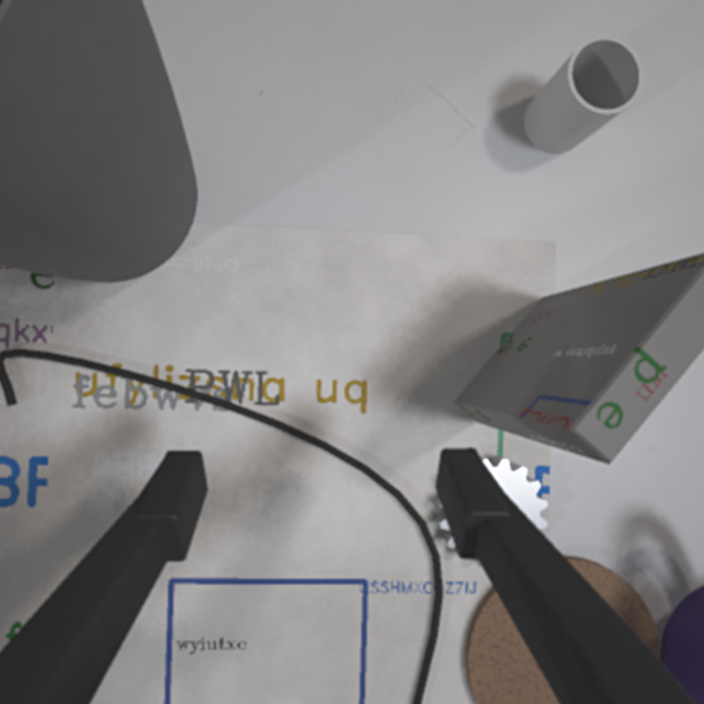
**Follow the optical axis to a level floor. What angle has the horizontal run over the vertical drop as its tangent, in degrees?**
About 8°.

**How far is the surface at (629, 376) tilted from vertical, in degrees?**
About 88°.

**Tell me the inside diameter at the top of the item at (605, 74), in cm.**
About 2.8 cm.

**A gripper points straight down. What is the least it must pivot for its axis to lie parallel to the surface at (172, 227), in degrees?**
About 7°.

